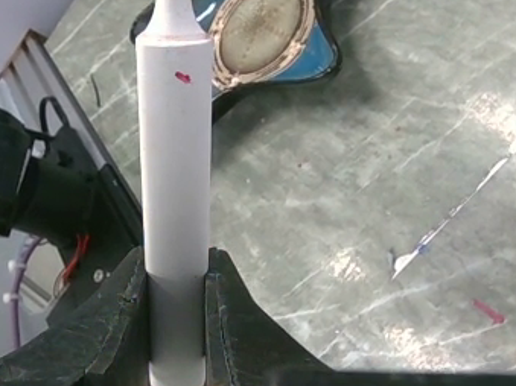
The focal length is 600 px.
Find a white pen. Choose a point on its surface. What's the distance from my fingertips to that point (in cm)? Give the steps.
Where the fingertips would meet: pixel (178, 264), depth ≈ 14.9 cm
White pen: pixel (174, 47), depth ≈ 9.7 cm
Forward = object depth − fingertip depth = 9.7 − 14.9 = -5.2 cm
Right of the fingertips ≈ 0.1 cm
Down from the fingertips ≈ -4.1 cm
Total distance = √(forward² + right² + down²) = √((-5.2)² + 0.1² + (-4.1)²) = 6.6 cm
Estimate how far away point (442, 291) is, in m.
0.299
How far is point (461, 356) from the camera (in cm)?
28.3
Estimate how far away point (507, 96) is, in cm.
30.7
